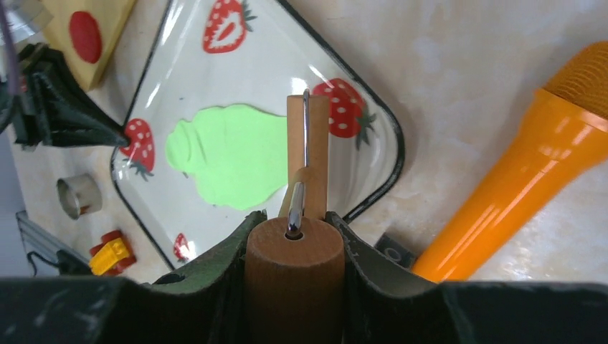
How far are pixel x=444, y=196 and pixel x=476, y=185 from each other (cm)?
2.3 cm
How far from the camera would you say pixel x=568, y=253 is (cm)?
19.7 cm
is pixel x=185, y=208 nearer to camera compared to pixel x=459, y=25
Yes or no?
No
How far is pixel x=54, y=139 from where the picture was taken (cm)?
36.0 cm
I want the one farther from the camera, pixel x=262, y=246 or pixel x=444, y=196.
Pixel x=444, y=196
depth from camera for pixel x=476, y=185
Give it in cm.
21.5 cm
